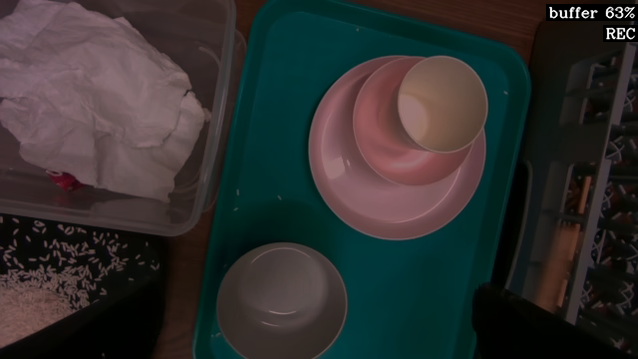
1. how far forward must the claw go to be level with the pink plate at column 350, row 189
approx. 9.1 inches
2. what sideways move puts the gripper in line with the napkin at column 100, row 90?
left: 7.3 inches
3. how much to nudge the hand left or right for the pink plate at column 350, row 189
right: 1.2 inches
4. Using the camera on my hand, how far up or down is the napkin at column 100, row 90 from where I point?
up: 0.8 inches
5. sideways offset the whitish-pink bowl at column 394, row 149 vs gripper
right: 3.0 inches
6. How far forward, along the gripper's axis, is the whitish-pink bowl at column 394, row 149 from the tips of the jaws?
approx. 9.7 inches
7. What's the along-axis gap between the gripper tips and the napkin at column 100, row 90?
approx. 8.1 inches
